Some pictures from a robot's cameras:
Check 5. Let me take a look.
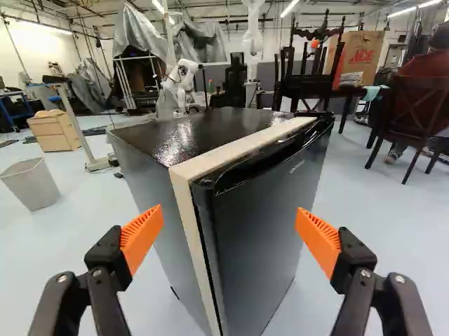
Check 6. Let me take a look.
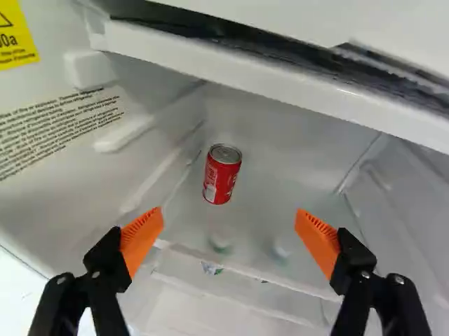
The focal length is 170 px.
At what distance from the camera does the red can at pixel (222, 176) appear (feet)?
around 0.9 ft
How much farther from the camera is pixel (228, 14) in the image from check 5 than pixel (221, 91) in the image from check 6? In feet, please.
15.4 ft
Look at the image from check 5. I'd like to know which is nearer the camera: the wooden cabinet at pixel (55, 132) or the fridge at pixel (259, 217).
the fridge
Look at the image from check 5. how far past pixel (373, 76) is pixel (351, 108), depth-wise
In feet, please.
around 5.1 ft
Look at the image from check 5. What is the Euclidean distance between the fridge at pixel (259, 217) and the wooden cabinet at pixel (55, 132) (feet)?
around 11.2 ft
